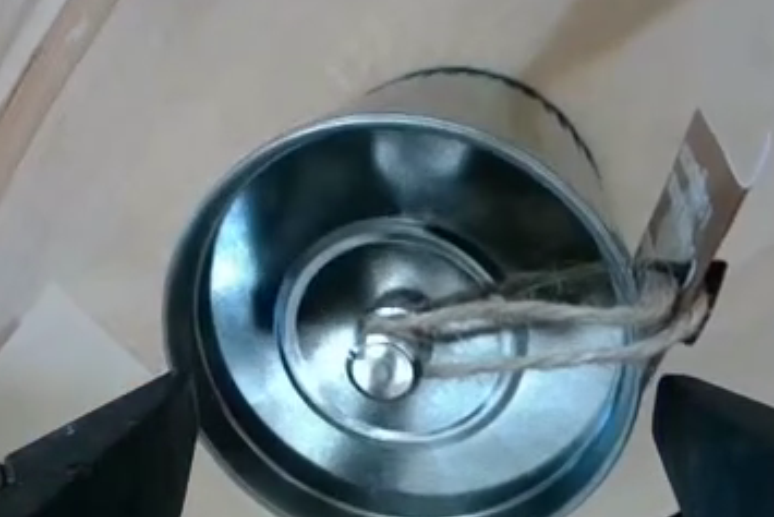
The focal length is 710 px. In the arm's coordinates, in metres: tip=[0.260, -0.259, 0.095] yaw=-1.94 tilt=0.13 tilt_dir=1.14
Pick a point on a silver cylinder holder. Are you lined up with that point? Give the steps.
Silver cylinder holder: at (408, 358)
Going straight down, the gripper lands at: (424, 402)
Error right in the picture ≈ -0.002 m
Error up in the picture ≈ 0.009 m
Picture right, in the arm's axes = (cos(yaw), sin(yaw)) = (cos(-1.94), sin(-1.94)) = (-0.361, -0.933)
Picture up, in the arm's axes = (-sin(yaw), cos(yaw)) = (0.933, -0.361)
Move = error right · picture right + error up · picture up = -0.002 · (-0.361, -0.933) + 0.009 · (0.933, -0.361) = (0.009, -0.001) m
Goal = tip + move = (0.260, -0.259) + (0.009, -0.001) = (0.269, -0.260) m
Distance to move = √(0.009² + (-0.001)²) = 0.009 m
Lined up (within 0.02 m)? 0.009 < 0.02, so yes
